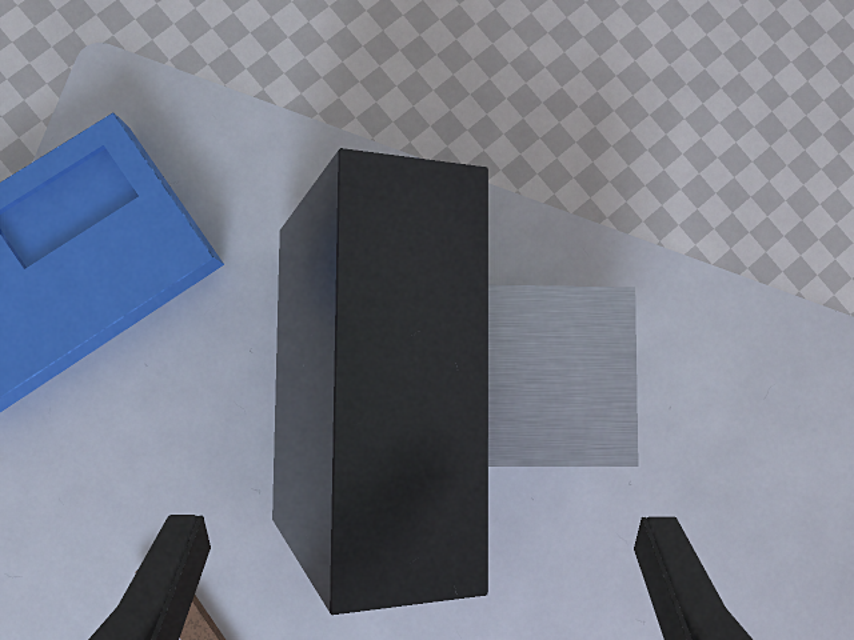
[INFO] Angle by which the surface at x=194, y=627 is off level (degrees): 0°
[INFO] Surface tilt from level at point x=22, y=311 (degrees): 0°
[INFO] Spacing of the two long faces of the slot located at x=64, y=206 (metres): 0.026m
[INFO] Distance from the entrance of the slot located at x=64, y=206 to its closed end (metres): 0.004m
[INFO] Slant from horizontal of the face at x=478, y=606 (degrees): 0°
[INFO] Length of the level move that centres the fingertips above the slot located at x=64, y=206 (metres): 0.171m
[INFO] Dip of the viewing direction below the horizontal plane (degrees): 84°
